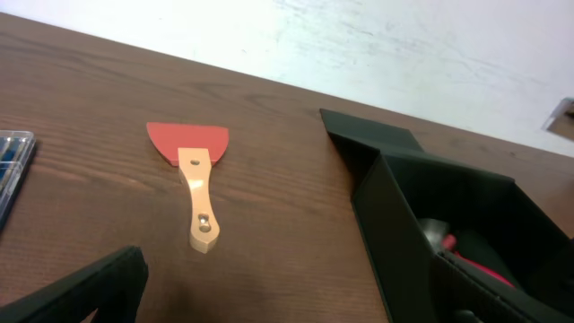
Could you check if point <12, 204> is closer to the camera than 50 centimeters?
yes
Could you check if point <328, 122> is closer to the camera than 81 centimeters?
yes
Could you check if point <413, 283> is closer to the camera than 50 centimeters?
yes
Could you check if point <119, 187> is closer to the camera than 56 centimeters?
yes
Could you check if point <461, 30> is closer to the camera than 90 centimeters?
yes
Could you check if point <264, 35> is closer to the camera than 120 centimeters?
yes
